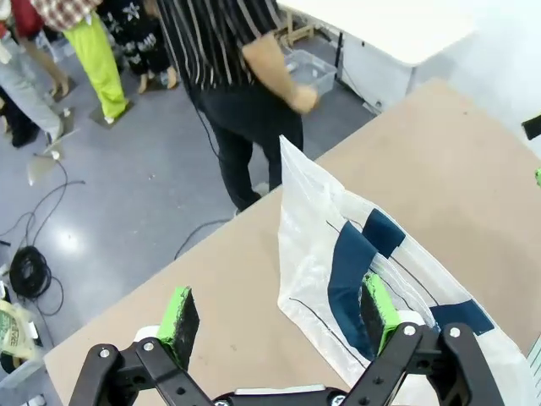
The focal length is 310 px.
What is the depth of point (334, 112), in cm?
189.7
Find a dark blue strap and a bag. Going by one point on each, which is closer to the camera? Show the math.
Dark blue strap: pixel (384, 234), depth ~ 26.0 cm
Bag: pixel (318, 249), depth ~ 39.2 cm
Compare the depths: 26.0 < 39.2
Closer: dark blue strap
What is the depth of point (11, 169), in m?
2.003
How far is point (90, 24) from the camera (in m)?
1.432
